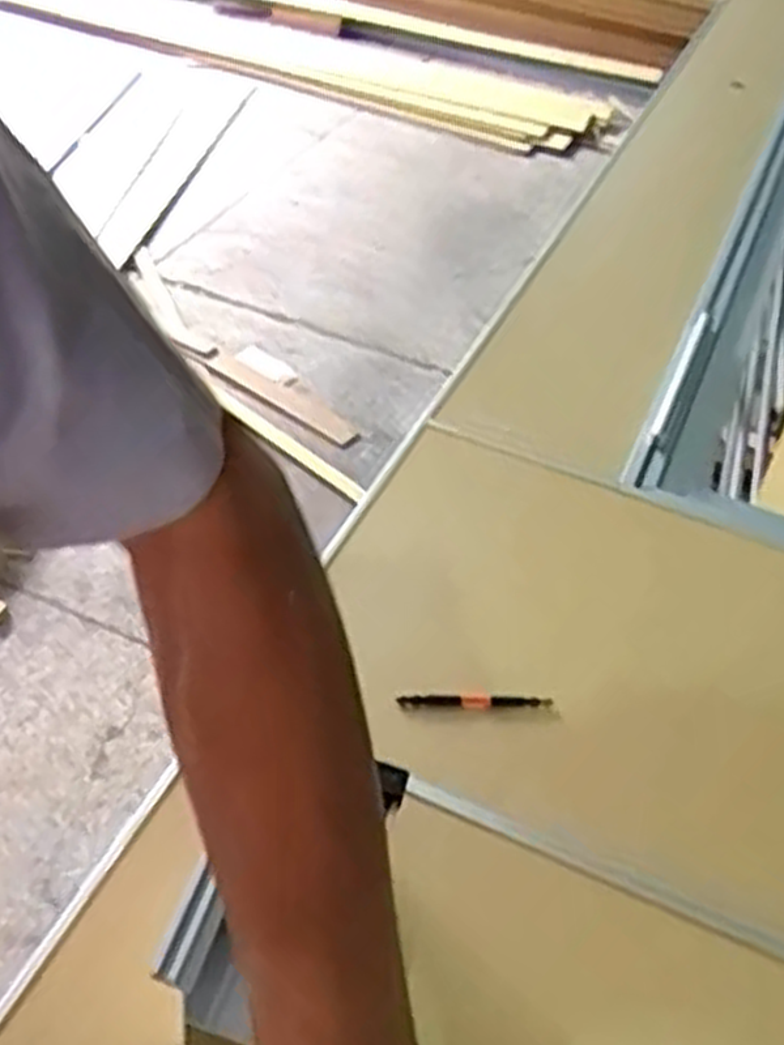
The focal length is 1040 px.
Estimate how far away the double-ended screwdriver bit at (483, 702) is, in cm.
64.7
